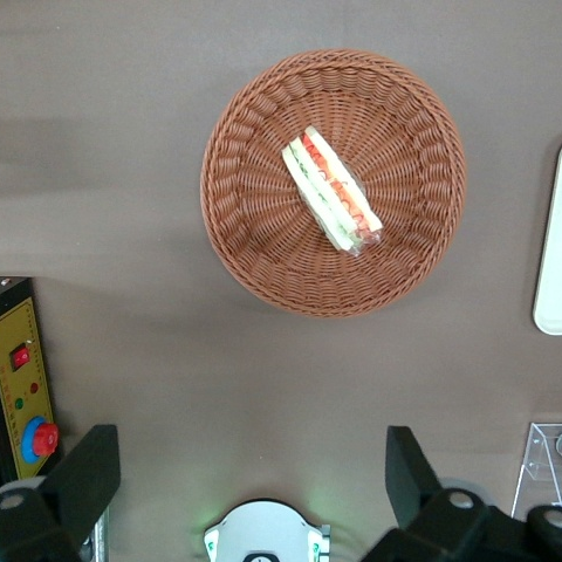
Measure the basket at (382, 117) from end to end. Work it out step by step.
Actual size: about 29.0 cm
Endpoints: (333, 49), (333, 316)
Size in the image = 316 - 49 = 267 px
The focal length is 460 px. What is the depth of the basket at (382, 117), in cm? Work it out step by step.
Depth = focal length * actual size / size in the image = 460 * 29.0 / 267 = 50.0 cm
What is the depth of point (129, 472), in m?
0.688
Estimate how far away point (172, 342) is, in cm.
61.8
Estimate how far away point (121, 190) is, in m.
0.551
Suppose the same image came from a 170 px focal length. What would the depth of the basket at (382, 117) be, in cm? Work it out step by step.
Depth = focal length * actual size / size in the image = 170 * 29.0 / 267 = 18.5 cm
